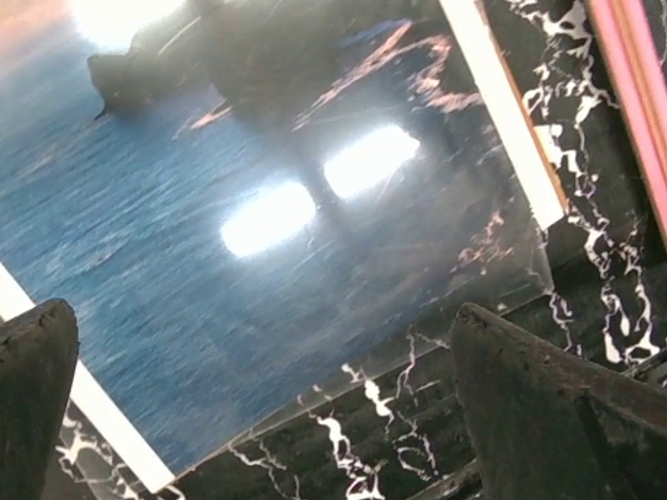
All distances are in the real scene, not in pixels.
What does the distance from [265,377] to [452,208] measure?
0.147m

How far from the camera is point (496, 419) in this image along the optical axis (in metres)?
0.123

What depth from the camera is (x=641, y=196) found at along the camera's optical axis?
1.380ft

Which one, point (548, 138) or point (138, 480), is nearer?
point (138, 480)

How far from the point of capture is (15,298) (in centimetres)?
30.7

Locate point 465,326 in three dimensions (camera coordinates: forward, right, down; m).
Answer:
(0.143, 0.029, 0.017)

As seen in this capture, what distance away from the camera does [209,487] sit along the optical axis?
38.0 cm

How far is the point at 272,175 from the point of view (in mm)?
333

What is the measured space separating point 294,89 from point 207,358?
155 mm

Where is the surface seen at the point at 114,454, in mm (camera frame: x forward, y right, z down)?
(353, -127, 118)

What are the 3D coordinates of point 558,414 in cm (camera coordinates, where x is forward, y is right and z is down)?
(9.7, 3.3, 2.4)

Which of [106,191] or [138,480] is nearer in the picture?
[106,191]

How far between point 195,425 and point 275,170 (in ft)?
0.503

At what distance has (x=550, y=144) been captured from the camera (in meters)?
0.389

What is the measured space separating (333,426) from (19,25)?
285mm

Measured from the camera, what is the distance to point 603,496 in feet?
0.278

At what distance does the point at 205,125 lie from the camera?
0.315m

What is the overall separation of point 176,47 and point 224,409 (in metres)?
0.202

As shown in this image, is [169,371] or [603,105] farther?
[603,105]

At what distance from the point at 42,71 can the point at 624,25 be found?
303 millimetres

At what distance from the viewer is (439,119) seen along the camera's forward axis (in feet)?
1.174

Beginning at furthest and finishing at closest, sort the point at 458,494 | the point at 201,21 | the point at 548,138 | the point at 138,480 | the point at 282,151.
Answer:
the point at 458,494
the point at 548,138
the point at 138,480
the point at 282,151
the point at 201,21

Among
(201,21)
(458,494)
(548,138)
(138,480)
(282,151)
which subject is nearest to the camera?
(201,21)
